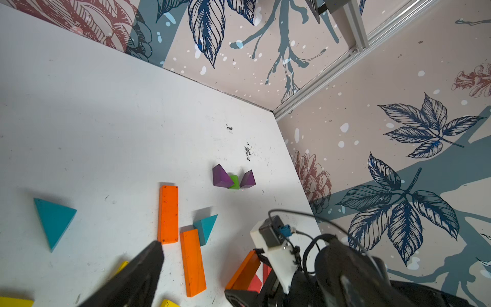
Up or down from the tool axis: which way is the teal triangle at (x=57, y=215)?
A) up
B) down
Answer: B) down
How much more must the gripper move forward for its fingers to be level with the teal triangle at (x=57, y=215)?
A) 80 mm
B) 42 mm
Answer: A) 80 mm
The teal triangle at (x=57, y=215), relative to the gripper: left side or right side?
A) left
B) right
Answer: A) left
